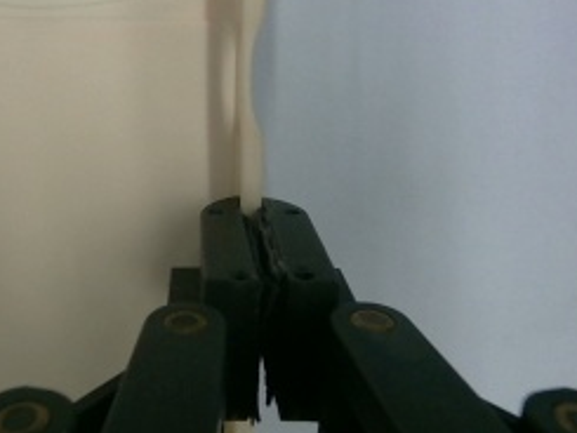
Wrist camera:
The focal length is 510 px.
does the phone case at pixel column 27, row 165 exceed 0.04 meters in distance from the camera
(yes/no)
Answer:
Yes
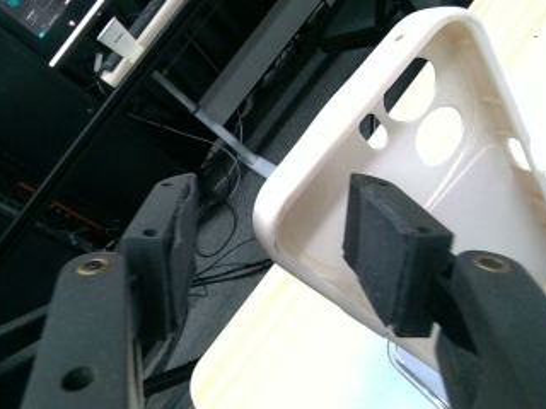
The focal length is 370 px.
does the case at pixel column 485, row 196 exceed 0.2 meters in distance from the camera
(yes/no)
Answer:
No
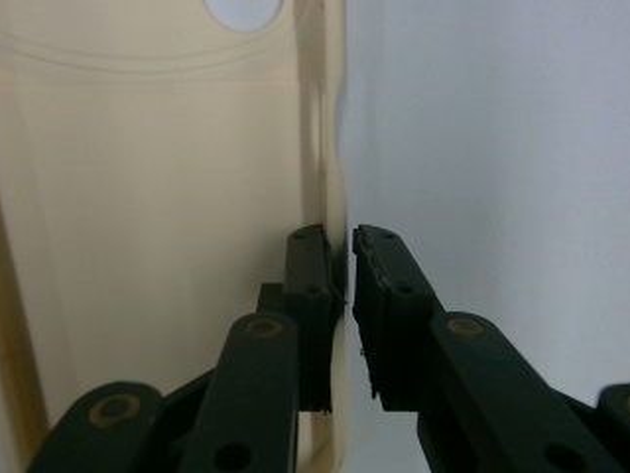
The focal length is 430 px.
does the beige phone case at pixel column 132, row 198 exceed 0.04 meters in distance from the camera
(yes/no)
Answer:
Yes
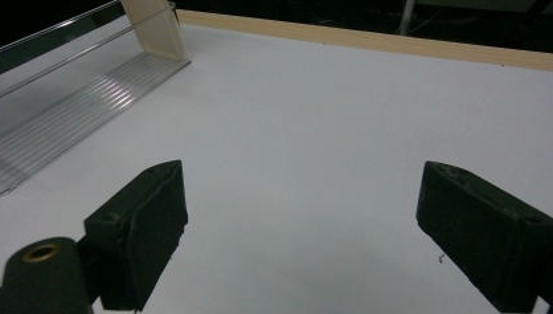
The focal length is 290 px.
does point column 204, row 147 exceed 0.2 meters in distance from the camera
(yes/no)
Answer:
Yes
